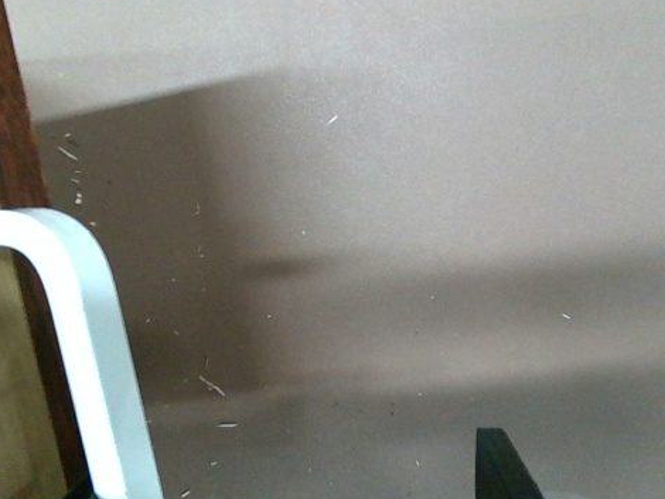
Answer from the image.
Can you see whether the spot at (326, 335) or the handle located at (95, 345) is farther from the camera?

The spot at (326, 335) is the farther one.

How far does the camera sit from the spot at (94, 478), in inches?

4.6 in.

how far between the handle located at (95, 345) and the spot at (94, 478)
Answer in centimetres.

About 3.0 cm.

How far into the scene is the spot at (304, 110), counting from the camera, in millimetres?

Somewhere near 259 mm.

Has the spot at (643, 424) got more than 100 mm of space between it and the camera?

yes

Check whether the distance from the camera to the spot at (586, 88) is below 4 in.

no

